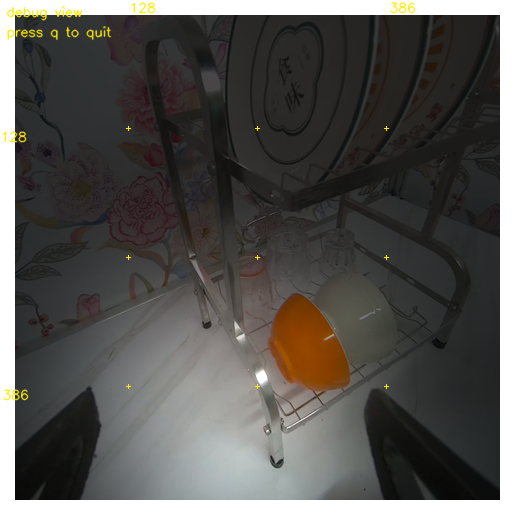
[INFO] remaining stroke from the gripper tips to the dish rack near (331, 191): 94 millimeters.
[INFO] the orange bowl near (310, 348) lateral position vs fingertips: Right 89 millimeters.
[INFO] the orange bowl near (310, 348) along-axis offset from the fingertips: 163 millimeters.
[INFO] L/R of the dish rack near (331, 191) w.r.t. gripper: Right.
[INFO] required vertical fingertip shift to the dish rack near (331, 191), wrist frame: Up 45 millimeters.
